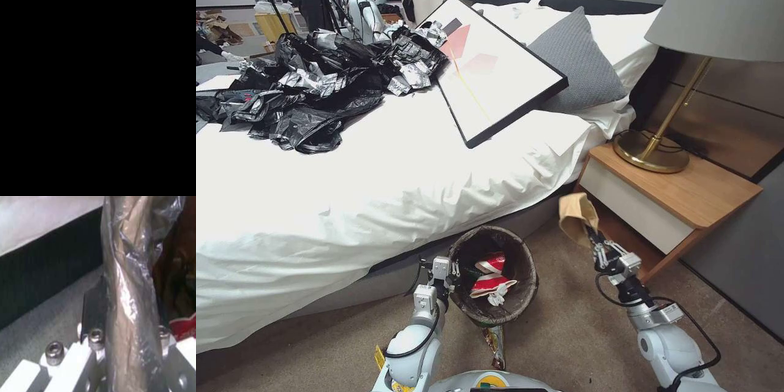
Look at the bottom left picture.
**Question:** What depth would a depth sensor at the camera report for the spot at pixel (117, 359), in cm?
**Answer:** around 9.1cm

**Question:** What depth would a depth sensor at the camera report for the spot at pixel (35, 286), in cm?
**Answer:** around 22.5cm

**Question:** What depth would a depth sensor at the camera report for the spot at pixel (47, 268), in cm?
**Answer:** around 22.3cm

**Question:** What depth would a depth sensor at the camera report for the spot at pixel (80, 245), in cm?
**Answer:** around 23.8cm

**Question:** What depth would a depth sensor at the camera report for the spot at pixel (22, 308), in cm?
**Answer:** around 22.8cm

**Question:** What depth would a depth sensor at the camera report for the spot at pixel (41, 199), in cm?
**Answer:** around 14.0cm

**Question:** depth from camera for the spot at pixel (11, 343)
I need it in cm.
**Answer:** around 22.4cm

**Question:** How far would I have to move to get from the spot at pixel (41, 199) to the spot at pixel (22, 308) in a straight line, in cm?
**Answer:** around 11.4cm

